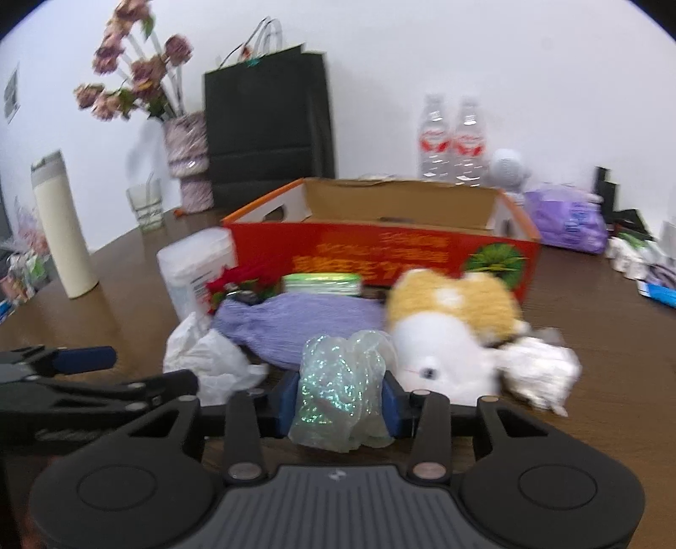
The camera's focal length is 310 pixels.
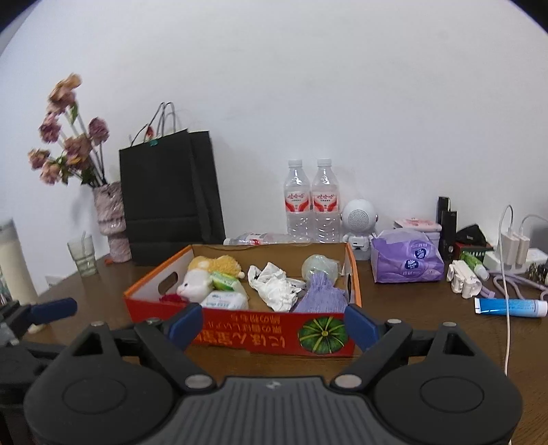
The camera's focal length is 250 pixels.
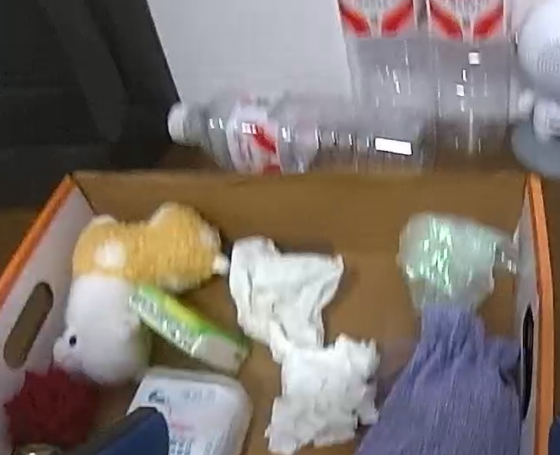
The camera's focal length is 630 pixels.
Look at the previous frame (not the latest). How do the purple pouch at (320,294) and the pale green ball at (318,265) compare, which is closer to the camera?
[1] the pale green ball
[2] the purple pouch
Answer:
2
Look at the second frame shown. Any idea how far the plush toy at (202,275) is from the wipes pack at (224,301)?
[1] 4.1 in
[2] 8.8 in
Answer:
1
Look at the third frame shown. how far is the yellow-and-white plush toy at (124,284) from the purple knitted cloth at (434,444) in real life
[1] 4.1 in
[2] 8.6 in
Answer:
2
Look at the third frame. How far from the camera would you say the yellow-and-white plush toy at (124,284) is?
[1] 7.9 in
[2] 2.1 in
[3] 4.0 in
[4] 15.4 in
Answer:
4
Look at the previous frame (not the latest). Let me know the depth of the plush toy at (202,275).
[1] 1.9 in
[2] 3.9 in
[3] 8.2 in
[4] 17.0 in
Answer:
4
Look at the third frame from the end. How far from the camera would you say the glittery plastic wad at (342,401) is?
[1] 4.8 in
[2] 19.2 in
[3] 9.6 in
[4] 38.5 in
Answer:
1
